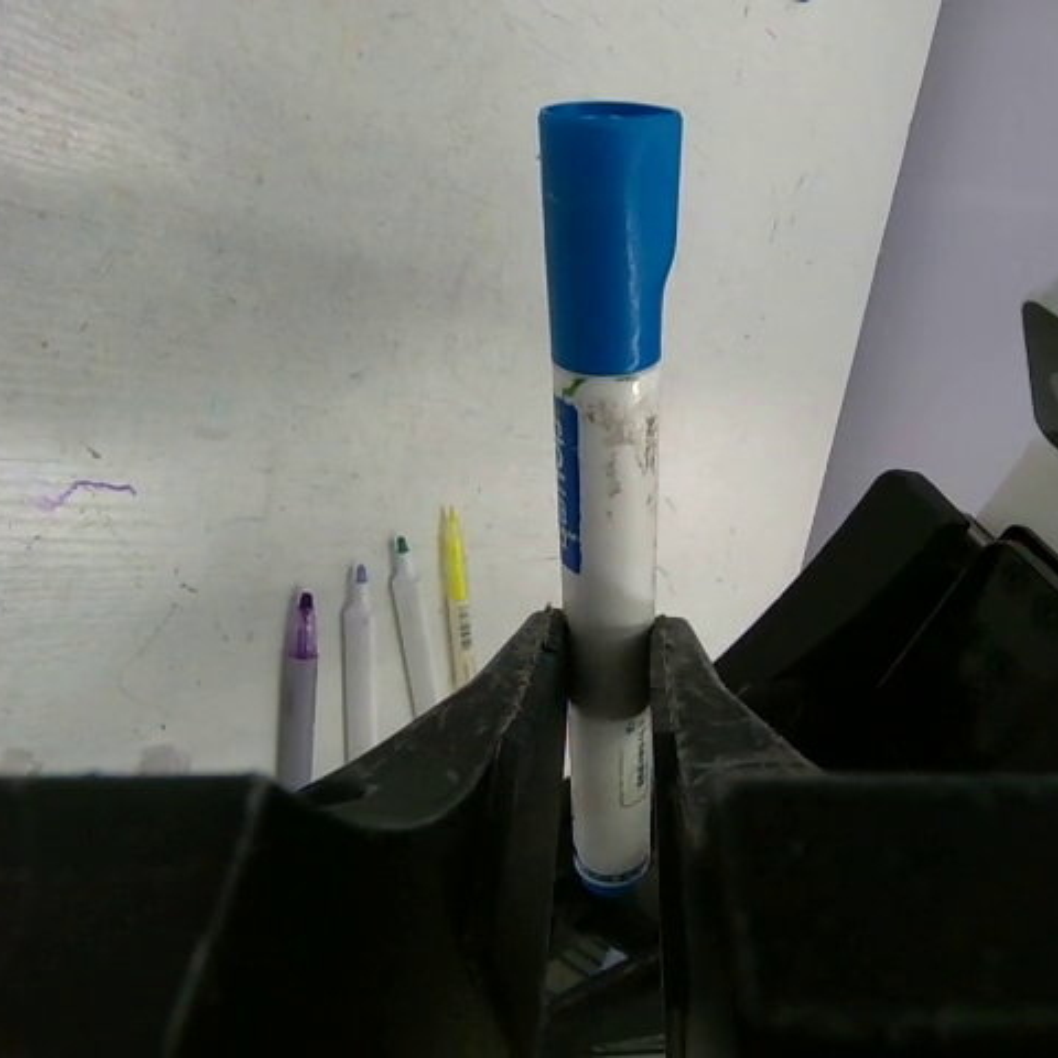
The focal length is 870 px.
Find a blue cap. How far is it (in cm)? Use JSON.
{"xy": [607, 153], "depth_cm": 9.5}
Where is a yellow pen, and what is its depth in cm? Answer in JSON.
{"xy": [455, 571], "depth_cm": 39.3}
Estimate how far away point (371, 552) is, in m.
0.356
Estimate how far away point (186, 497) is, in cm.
28.4
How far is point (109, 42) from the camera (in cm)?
23.1
